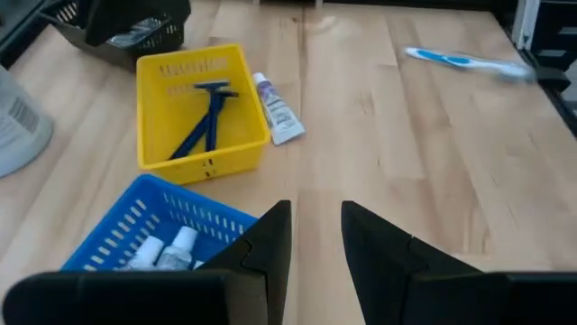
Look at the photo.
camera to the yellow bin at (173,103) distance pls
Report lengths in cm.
Roughly 35.0 cm.
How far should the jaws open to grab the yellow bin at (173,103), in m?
Somewhere near 0.113 m.
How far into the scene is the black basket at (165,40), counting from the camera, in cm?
Around 37.7 cm.
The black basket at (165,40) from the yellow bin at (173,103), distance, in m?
0.095 m
